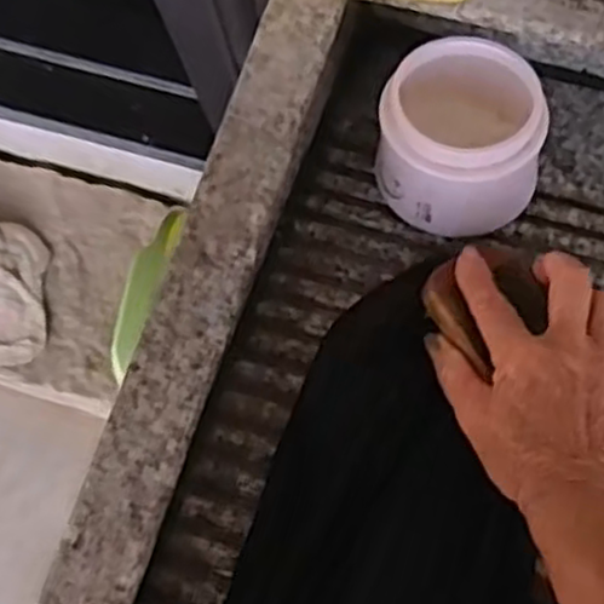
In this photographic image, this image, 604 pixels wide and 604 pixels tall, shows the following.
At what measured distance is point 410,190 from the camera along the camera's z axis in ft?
1.697

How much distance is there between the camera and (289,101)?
0.480 meters

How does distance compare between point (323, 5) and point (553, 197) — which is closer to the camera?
point (323, 5)

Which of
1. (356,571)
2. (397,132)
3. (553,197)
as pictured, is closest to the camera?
(356,571)

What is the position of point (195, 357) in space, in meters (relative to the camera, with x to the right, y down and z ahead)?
(-0.050, 0.026, 0.441)

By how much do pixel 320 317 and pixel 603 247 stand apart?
0.584 ft

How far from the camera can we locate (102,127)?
1124 mm

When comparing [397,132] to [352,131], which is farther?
[352,131]

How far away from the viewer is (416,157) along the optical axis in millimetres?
492

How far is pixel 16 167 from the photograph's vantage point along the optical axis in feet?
3.990

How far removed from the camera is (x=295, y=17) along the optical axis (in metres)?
0.498

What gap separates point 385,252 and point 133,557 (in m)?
0.228

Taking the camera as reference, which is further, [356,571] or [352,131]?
[352,131]

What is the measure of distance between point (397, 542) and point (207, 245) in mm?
177

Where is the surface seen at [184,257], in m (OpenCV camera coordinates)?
(-0.057, -0.023, 0.459)

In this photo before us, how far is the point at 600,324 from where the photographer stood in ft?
1.431

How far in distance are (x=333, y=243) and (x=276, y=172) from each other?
0.089 metres

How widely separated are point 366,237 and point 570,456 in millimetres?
199

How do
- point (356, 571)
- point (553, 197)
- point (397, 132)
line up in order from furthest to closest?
point (553, 197) > point (397, 132) > point (356, 571)

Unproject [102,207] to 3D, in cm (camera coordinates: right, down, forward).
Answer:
(-25.2, -12.2, 119.0)

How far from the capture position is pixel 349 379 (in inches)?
18.59

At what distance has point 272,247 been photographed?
21.47 inches

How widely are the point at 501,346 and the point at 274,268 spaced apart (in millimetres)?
162
